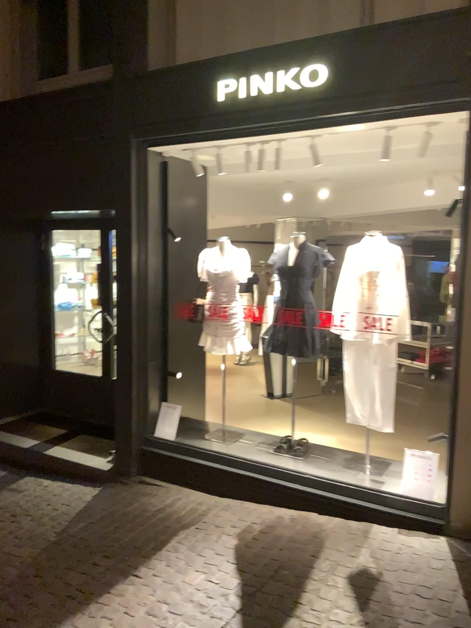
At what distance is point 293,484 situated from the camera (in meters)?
3.88

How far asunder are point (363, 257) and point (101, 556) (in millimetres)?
2604

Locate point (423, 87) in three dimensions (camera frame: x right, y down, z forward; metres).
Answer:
(1.12, -1.35, 3.15)

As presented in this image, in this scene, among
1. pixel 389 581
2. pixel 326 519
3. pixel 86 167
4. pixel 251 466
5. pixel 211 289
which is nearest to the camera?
pixel 389 581

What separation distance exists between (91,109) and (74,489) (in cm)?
317

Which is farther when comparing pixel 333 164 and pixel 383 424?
pixel 333 164

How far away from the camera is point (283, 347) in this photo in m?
4.13

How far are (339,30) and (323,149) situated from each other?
0.83m

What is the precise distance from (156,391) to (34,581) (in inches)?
77.3

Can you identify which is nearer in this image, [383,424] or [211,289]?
[383,424]

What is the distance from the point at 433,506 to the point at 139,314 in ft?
8.57

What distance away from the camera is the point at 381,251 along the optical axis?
12.3ft

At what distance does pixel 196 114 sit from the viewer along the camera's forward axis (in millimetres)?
3976

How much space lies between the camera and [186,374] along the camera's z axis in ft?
16.4

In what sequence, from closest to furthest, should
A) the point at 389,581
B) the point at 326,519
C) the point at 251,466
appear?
the point at 389,581 → the point at 326,519 → the point at 251,466

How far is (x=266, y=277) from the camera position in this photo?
4.19m

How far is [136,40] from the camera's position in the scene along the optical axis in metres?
4.21

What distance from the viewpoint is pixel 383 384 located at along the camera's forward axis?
3895 millimetres

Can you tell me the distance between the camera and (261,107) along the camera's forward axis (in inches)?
145

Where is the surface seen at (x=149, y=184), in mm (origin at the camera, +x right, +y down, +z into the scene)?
(-711, -1065, 4379)

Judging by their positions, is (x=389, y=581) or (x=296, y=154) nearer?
(x=389, y=581)

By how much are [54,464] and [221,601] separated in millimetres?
2513

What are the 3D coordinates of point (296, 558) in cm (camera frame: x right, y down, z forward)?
(35, 141, 309)
